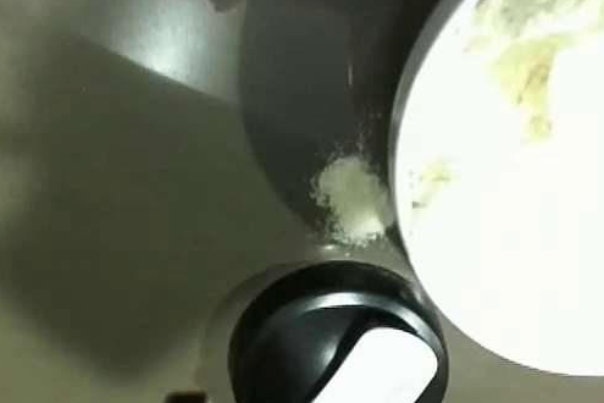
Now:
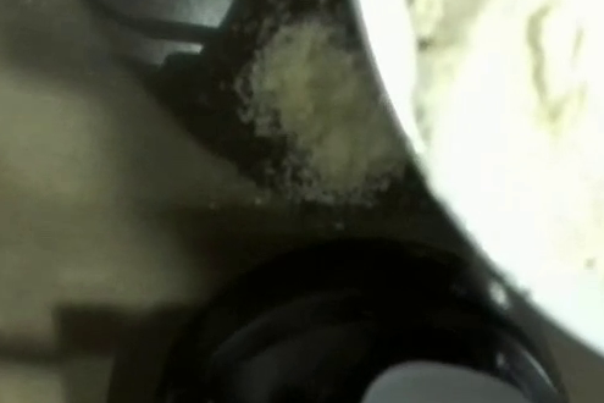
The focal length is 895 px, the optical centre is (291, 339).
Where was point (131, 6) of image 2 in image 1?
[266, 135]
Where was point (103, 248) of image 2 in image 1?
[222, 249]
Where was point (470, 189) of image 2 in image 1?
[425, 263]
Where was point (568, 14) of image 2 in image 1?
[472, 201]
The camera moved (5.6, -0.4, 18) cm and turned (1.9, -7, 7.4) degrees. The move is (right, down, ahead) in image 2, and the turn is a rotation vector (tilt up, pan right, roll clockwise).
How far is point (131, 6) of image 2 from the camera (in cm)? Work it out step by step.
Same point in image 1: (266, 135)
Lens distortion: small
With the camera's turn undone = (266, 135) rotated by (-1.9, 7, -7.4) degrees = (351, 163)
Shift in x = 351 - 131 = 220 px
Pixels from centre = 351 - 291 = 60 px
Depth = (focal length * move right - pixels from centre * move ahead) / shift = (895 * 5.6 - 60 * 18) / 220 = (5012 - 1080) / 220 = 3932 / 220 = 17.9 cm
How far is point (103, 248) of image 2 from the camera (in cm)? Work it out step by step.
Same point in image 1: (222, 249)
Lens distortion: small
With the camera's turn undone = (222, 249) rotated by (-1.9, 7, -7.4) degrees = (322, 282)
Shift in x = 322 - 103 = 219 px
Pixels from centre = 322 - 291 = 31 px
Depth = (focal length * move right - pixels from centre * move ahead) / shift = (895 * 5.6 - 31 * 18) / 219 = (5012 - 558) / 219 = 4454 / 219 = 20.3 cm
